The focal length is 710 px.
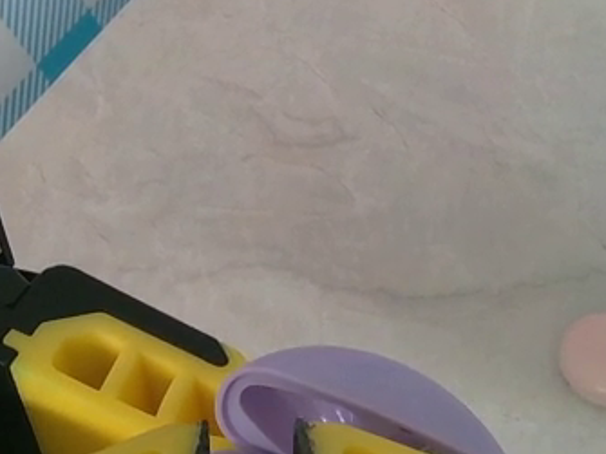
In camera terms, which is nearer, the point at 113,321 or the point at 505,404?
the point at 113,321

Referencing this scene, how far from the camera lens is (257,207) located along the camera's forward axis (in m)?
0.522

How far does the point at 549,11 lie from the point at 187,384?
50.7cm

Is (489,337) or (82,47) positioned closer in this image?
(489,337)

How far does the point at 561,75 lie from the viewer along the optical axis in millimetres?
509

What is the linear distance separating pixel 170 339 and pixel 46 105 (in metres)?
0.592

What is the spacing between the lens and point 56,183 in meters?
0.597

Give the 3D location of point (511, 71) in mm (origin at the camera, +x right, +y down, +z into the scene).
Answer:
(150, -113, 525)

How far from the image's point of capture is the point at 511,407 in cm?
39.8

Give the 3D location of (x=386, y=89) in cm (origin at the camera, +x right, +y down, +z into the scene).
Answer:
(6.3, -10.6, 54.9)

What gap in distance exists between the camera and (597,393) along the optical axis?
378 mm

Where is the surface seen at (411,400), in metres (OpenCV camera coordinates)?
(0.017, 0.028, 0.118)

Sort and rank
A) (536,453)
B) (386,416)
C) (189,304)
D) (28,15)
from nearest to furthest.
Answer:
1. (386,416)
2. (536,453)
3. (189,304)
4. (28,15)

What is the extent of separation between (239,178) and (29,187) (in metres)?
0.201

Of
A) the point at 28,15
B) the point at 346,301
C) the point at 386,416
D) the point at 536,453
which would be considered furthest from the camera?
the point at 28,15

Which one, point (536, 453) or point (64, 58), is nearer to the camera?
point (536, 453)

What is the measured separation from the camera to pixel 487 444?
118 mm

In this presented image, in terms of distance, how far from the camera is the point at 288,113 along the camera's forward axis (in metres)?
0.565

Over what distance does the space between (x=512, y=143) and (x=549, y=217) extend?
6.4cm

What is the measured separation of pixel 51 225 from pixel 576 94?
41.0 centimetres

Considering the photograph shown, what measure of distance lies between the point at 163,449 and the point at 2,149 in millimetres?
631

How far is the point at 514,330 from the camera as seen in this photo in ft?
1.380

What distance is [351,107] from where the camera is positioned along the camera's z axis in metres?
0.549
